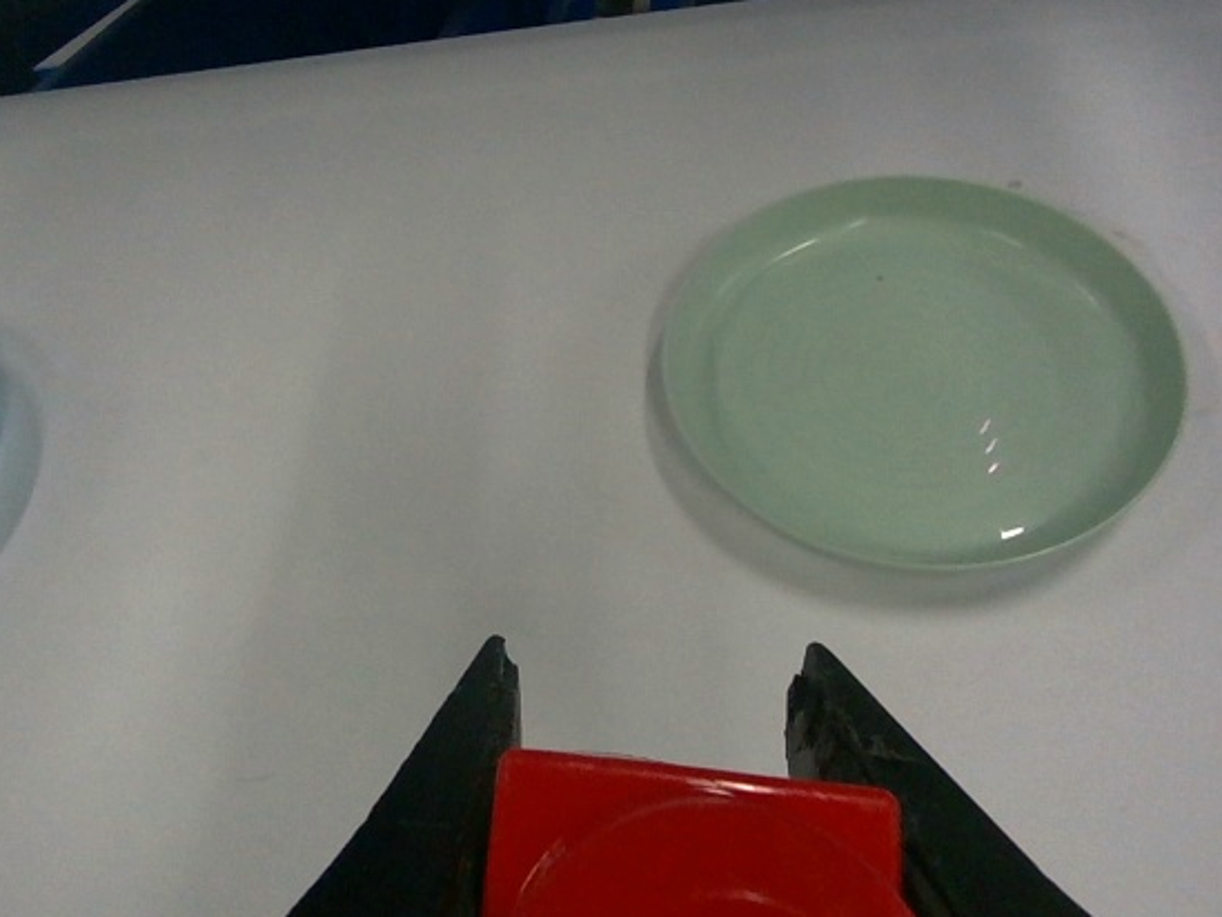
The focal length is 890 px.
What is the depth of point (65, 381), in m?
0.420
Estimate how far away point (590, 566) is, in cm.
32.3
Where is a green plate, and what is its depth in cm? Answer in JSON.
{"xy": [922, 370], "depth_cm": 34.2}
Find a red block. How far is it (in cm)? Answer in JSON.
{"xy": [704, 871], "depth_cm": 6.4}
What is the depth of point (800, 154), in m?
0.430
